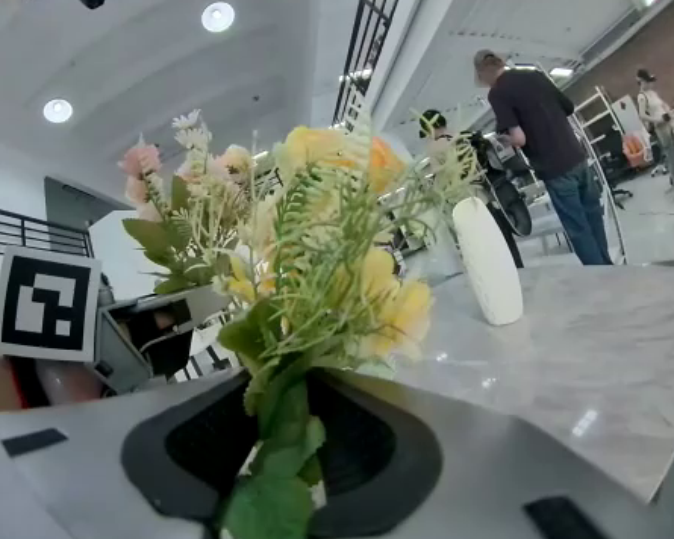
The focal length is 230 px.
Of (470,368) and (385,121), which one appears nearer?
(470,368)

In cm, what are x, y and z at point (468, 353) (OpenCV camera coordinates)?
(21.4, 13.4, 34.9)

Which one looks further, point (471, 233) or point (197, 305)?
point (471, 233)

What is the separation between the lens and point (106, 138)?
3213 mm

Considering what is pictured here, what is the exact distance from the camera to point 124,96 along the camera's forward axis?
2754 millimetres

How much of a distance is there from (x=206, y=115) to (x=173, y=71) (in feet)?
5.504

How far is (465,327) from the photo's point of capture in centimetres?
43.2

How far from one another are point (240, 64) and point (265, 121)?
2.325 m

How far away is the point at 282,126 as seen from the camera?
663.7cm

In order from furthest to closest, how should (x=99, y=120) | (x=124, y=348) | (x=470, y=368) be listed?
(x=99, y=120), (x=470, y=368), (x=124, y=348)

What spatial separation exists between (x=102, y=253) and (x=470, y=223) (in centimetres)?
547.2

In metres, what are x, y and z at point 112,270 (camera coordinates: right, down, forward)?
(-4.173, 0.092, 3.055)

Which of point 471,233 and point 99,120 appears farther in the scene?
point 99,120

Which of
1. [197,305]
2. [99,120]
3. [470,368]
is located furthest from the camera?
[99,120]

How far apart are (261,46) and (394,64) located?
3.847 meters

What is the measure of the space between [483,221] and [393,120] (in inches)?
139.30

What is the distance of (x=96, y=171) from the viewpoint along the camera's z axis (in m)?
3.431

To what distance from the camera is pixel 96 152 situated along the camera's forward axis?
10.661 ft

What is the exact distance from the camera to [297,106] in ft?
19.211

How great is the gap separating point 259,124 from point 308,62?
2686 mm

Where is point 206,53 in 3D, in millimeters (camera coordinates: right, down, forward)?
(-2543, -4649, 3154)

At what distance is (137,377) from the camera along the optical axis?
11.1 cm

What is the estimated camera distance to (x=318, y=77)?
4.634 metres
